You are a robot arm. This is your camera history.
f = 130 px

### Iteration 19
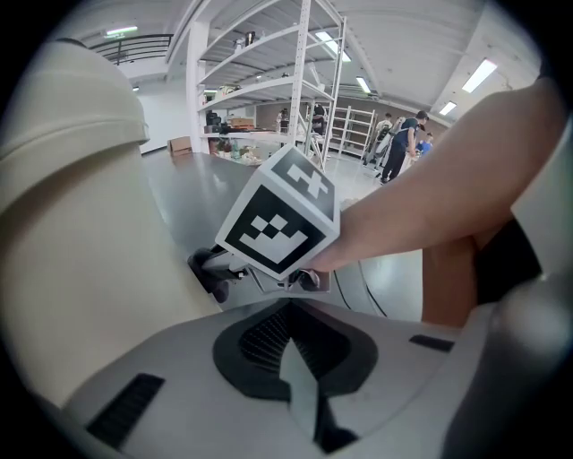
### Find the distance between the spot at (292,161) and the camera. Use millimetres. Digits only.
89

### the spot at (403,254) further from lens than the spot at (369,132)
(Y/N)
N

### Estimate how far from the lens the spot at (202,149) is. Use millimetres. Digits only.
1881

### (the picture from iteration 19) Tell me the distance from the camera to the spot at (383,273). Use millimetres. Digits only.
444

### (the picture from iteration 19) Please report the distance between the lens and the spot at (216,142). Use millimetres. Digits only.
1961


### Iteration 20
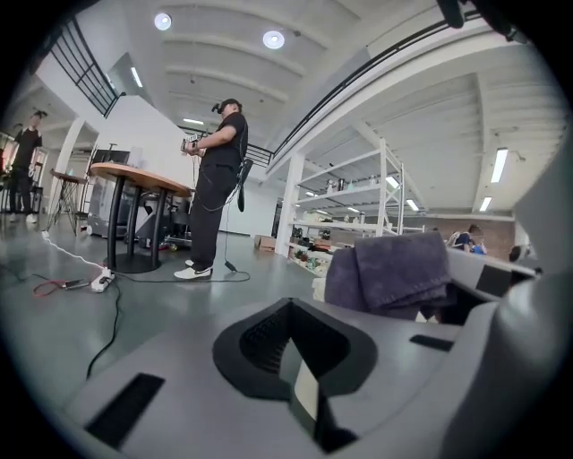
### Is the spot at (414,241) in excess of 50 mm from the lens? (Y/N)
Y

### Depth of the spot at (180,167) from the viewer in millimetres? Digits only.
2534

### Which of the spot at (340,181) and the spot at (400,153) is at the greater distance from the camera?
spot at (400,153)

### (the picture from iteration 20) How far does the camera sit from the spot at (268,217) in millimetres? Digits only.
6319

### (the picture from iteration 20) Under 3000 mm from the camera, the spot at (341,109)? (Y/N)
Y

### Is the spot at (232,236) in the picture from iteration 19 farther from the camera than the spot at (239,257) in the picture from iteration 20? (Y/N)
N

